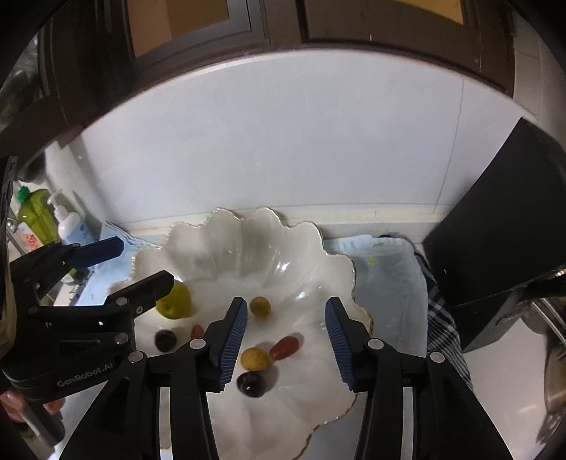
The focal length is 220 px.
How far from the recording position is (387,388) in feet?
0.17

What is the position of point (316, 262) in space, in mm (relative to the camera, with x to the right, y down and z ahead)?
(31, 20, 226)

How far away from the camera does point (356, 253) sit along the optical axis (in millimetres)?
253

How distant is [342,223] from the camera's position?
0.900 ft

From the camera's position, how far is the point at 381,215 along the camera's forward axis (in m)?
0.27

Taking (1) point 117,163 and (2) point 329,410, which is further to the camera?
(1) point 117,163

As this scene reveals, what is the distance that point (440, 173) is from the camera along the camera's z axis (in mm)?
219

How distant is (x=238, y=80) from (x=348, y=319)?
0.717 feet

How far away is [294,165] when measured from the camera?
236mm

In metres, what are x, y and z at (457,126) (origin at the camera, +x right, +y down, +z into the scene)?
(0.200, -0.137, 0.168)

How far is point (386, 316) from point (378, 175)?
0.16 metres

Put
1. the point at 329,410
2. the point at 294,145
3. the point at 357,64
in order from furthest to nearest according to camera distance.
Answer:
the point at 294,145 > the point at 357,64 > the point at 329,410

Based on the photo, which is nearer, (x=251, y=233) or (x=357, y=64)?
(x=357, y=64)

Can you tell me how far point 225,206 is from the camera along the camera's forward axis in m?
0.29

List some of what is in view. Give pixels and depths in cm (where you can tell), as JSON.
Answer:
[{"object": "blue cloth", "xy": [386, 283], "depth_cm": 22.5}, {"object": "dark fruit", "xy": [250, 384], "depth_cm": 16.1}, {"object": "red grape", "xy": [285, 348], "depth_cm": 19.5}, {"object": "black box", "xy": [502, 226]}, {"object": "yellow fruit", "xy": [255, 358], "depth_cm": 18.1}]

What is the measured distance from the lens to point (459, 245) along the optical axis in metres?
0.18

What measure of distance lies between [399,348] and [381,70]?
10.99 inches

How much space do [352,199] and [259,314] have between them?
0.589ft
